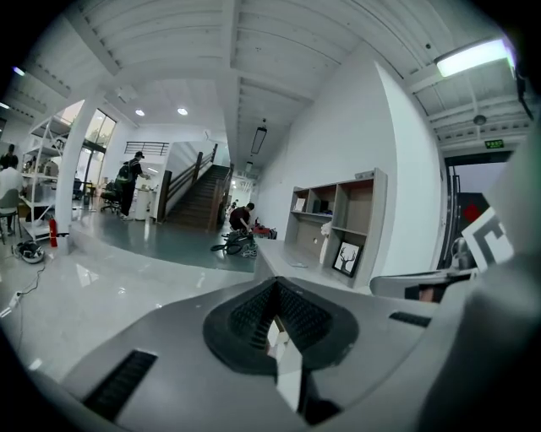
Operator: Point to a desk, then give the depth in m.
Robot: (283, 268), 0.68 metres
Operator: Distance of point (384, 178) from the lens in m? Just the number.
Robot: 0.52
